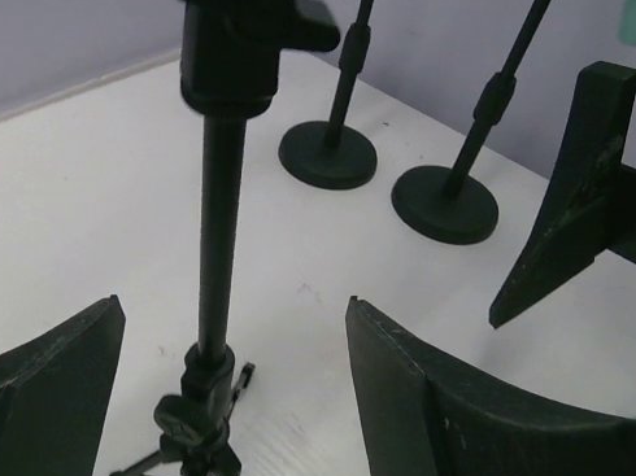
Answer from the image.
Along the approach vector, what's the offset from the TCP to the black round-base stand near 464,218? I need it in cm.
Around 26.6 cm to go.
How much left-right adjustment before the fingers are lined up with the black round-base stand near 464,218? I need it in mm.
Estimate: 214 mm right.
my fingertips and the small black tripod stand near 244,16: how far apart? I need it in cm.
Approximately 8.9 cm.
